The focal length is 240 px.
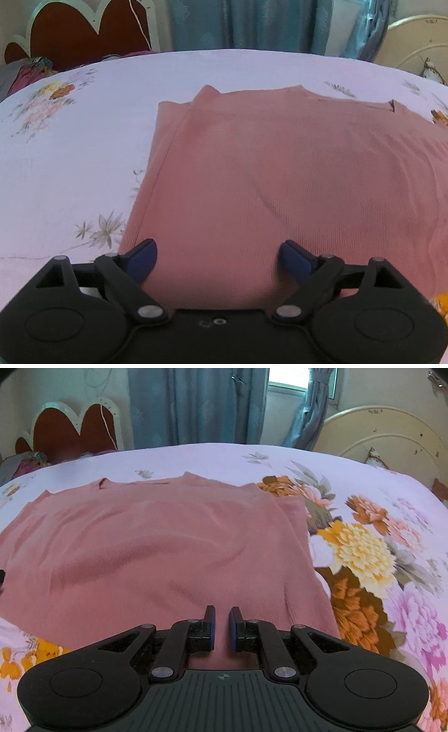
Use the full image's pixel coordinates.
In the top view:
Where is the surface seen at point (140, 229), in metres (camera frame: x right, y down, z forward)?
(-0.061, 0.034, 0.160)

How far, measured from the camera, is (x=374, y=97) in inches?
12.51

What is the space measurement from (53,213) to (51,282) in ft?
0.458

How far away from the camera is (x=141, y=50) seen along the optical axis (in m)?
1.150

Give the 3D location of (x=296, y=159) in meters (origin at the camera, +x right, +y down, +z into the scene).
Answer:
(0.068, -0.021, 0.212)

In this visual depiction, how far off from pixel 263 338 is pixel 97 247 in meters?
0.151

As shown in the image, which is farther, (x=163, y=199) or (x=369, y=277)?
(x=163, y=199)

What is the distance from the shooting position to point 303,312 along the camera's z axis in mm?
59

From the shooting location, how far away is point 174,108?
0.273 m

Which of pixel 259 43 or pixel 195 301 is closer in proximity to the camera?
pixel 195 301

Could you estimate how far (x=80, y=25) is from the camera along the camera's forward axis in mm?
979

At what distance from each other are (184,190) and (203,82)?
21.5cm

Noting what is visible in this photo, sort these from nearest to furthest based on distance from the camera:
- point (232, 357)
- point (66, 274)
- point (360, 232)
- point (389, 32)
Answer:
1. point (232, 357)
2. point (66, 274)
3. point (360, 232)
4. point (389, 32)

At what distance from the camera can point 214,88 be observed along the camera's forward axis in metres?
0.305

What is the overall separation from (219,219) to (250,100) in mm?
178

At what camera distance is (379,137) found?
236mm

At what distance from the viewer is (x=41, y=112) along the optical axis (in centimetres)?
32.0
